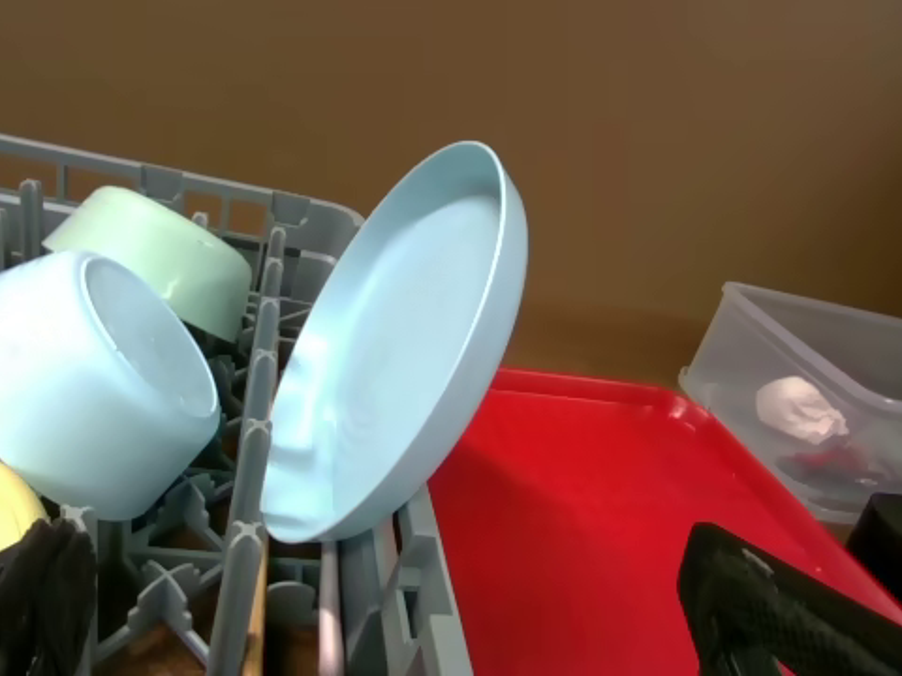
The red tray at (594, 462) - right of the hand or not? (yes/no) Answer: Yes.
Under 300 millimeters from my fingertips to the cup at (72, 357)? (yes/no) Answer: Yes.
How far does the hand have to reach forward to get level with the red tray at (594, 462)? Use millimetres. Answer: Something like 281 millimeters.
